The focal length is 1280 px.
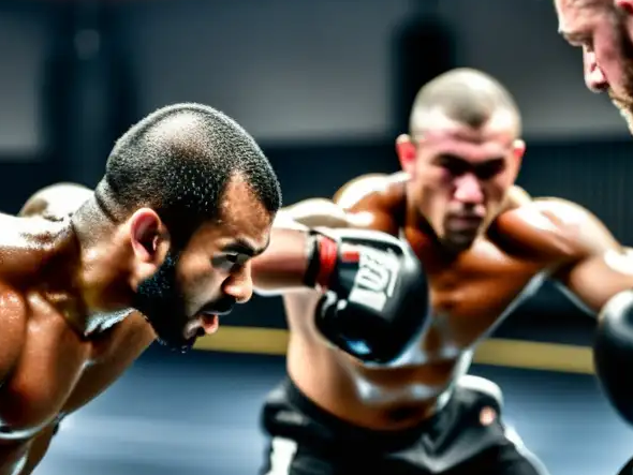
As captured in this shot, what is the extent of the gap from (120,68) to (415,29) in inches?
139

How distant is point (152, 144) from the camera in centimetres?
208

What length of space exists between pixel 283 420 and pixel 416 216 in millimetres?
647

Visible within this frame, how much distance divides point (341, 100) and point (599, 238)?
28.2 feet

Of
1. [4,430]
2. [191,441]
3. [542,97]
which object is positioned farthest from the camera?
[542,97]

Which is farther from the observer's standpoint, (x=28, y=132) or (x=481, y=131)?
(x=28, y=132)

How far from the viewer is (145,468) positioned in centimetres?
647

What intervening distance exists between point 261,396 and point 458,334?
547cm

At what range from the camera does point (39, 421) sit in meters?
2.15

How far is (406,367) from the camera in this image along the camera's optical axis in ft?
10.9

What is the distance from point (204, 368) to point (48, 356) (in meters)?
8.15

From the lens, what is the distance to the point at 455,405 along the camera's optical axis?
3.45 m

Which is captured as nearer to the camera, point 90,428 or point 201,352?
point 90,428

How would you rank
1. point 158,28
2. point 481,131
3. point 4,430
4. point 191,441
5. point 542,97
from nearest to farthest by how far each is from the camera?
point 4,430, point 481,131, point 191,441, point 542,97, point 158,28

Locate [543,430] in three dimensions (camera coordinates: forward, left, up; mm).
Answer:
(7151, -1286, -1094)

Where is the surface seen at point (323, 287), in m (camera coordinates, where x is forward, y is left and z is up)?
(2.83, -0.02, -0.11)

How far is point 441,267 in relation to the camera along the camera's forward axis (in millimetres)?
3346

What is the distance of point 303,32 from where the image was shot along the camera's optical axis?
1204 centimetres

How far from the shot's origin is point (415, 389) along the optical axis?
3.34 meters

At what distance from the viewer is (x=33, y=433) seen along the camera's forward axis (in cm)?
221

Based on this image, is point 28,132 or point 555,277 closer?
point 555,277

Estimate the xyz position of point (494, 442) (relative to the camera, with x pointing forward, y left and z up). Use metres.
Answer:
(3.40, -0.48, -0.55)

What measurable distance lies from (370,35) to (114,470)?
241 inches
